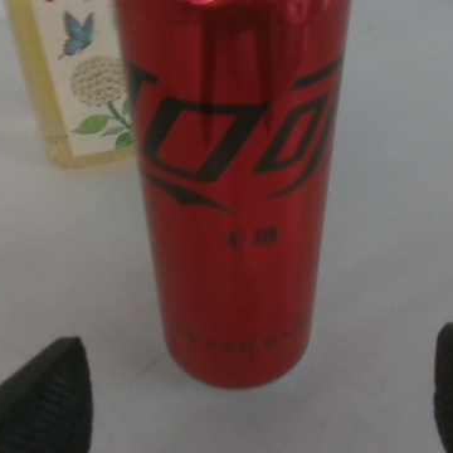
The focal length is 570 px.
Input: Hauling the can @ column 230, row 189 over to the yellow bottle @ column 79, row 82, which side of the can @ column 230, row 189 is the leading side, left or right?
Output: left
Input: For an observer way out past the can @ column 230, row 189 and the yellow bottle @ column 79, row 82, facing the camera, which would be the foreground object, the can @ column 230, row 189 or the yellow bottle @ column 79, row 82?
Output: the yellow bottle
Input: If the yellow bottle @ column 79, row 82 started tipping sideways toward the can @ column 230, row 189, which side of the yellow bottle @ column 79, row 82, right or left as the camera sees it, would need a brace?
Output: right
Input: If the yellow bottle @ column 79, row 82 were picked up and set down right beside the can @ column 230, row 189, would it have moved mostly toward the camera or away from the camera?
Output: toward the camera
